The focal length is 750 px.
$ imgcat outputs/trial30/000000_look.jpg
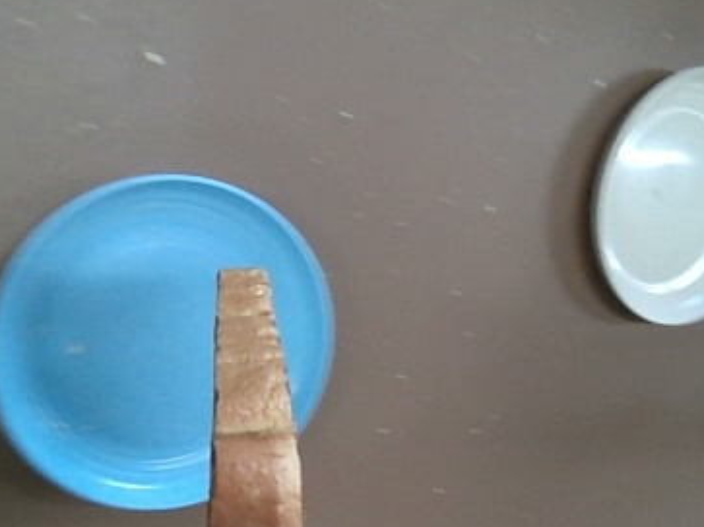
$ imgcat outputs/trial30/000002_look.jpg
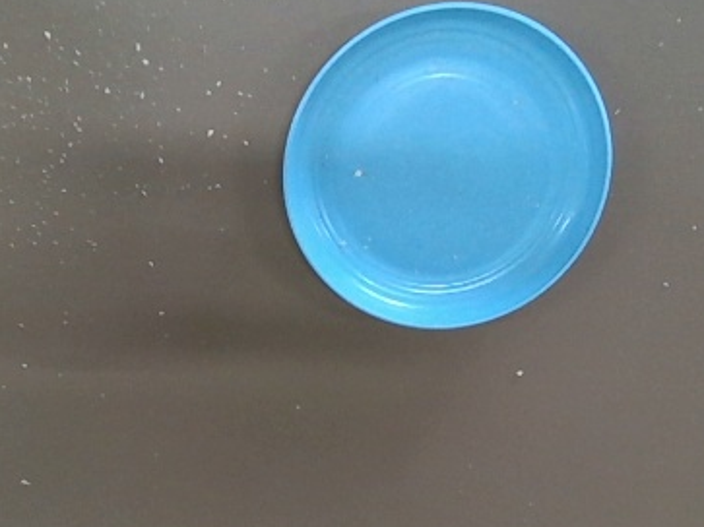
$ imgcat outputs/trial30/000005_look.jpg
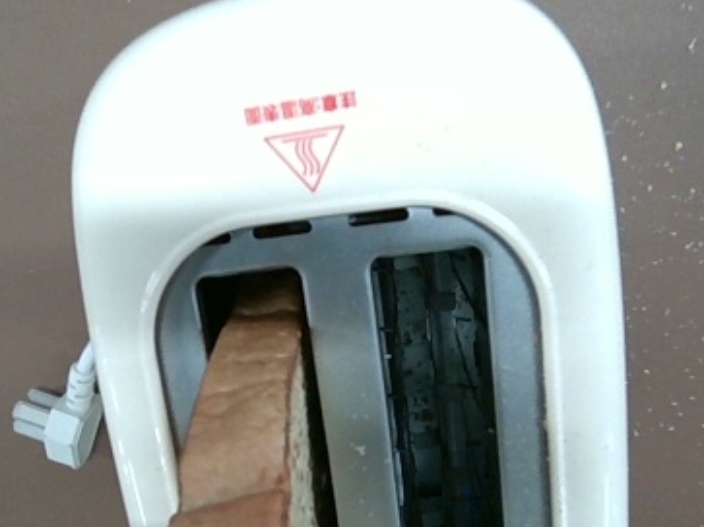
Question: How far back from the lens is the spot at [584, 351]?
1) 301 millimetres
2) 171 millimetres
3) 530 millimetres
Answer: 2

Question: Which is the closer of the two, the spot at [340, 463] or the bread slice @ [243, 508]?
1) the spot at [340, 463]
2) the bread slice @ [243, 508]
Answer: 2

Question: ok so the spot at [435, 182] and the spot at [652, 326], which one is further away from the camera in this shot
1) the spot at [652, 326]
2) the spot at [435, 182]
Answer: 1

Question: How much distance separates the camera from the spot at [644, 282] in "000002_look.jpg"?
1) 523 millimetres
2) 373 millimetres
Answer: 1

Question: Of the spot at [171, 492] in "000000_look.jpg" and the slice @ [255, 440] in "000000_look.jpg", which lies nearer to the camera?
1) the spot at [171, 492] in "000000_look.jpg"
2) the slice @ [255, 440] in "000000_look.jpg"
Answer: 2

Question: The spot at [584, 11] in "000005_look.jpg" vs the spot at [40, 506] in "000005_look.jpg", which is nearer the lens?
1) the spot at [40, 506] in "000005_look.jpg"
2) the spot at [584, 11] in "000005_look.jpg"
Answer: 2

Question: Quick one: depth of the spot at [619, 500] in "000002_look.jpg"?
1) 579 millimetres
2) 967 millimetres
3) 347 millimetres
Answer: 1

